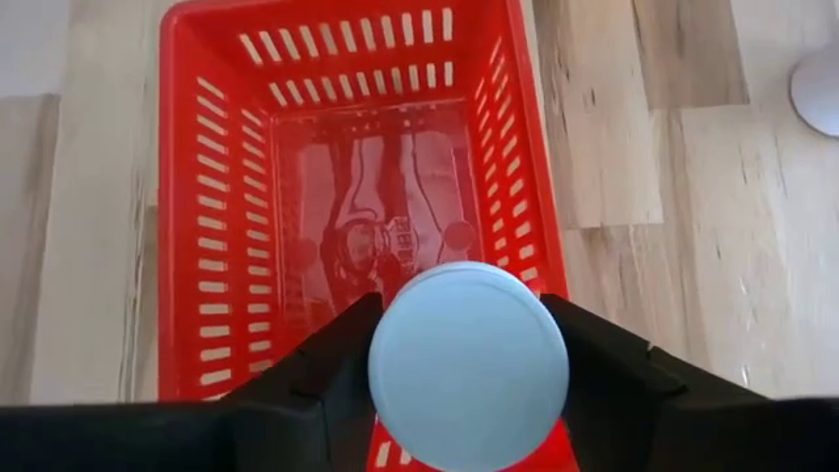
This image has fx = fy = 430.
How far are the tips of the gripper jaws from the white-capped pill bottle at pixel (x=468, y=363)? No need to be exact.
3 centimeters
